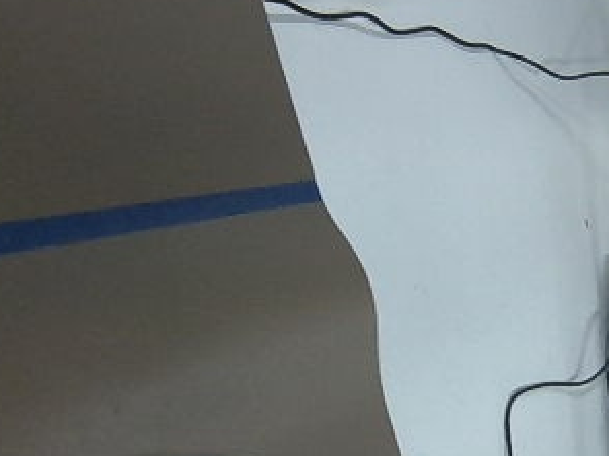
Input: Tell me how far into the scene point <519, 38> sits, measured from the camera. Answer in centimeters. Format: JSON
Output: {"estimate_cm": 80.2}
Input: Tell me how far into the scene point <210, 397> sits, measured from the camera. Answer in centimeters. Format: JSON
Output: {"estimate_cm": 34.6}
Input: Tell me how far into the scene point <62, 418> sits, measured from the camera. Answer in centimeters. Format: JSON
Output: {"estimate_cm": 30.5}
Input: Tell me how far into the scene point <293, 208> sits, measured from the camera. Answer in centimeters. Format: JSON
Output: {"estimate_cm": 40.1}
